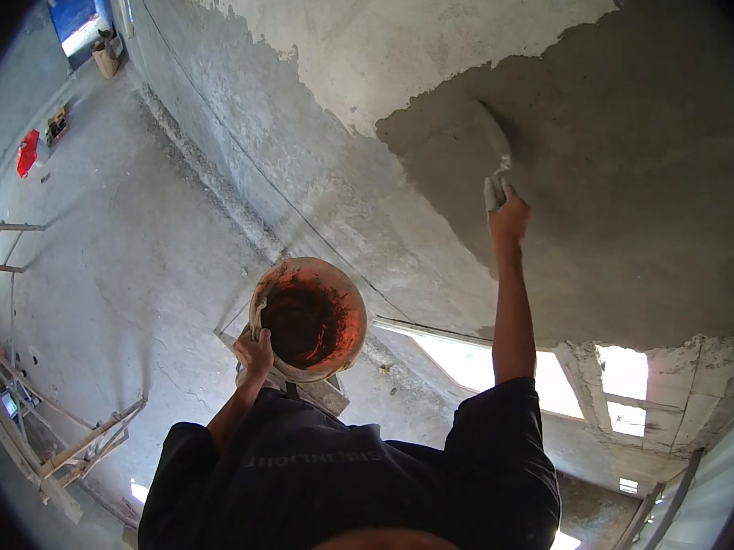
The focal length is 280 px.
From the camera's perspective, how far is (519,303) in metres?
0.406

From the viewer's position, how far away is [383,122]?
0.643 metres

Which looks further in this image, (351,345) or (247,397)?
(351,345)

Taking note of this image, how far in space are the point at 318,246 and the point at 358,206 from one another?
75.1 centimetres

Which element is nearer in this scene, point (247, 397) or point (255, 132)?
point (247, 397)

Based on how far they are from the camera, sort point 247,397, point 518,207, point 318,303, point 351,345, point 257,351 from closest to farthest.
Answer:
1. point 518,207
2. point 247,397
3. point 257,351
4. point 351,345
5. point 318,303

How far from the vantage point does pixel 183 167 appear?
208.1 centimetres

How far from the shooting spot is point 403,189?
803 mm

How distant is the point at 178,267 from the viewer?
208.9cm

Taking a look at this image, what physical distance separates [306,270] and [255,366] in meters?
0.273

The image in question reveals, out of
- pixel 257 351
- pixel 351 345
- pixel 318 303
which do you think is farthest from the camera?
pixel 318 303

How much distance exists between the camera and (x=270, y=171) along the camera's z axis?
1.363 m

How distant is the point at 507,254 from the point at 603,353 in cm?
76.9

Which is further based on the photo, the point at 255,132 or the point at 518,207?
the point at 255,132

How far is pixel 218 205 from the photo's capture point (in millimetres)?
2313

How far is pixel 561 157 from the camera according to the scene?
0.378 m

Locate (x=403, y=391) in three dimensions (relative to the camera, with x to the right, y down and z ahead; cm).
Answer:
(39.7, 131.5, 297.2)

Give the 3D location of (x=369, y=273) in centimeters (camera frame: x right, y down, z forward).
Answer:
(1.2, -1.0, 149.3)

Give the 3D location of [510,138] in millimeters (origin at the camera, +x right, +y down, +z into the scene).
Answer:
(268, -258, 438)

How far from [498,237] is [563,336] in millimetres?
592

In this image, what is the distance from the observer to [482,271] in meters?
0.848

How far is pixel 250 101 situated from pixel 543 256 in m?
1.203

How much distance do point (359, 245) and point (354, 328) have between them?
661 mm
